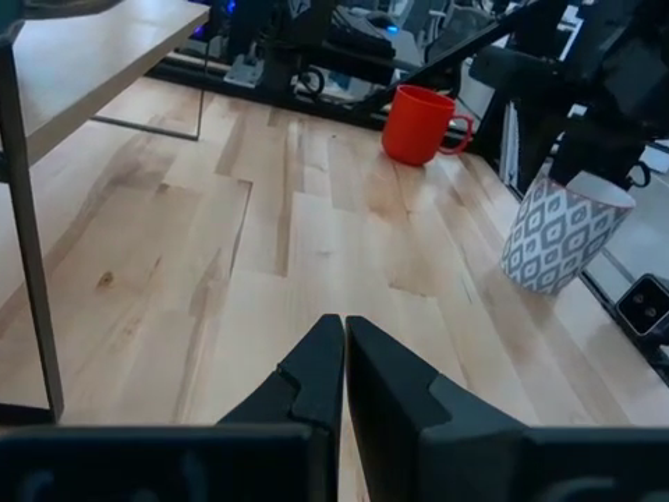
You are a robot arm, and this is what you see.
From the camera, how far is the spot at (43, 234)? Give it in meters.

around 0.340 meters

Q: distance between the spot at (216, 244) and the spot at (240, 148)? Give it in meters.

around 0.226 meters

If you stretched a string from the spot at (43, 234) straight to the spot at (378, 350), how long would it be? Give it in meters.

around 0.351 meters

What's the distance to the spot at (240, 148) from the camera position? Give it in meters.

around 0.584 meters

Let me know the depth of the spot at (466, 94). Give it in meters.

around 0.887 meters

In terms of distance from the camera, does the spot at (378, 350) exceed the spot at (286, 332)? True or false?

false

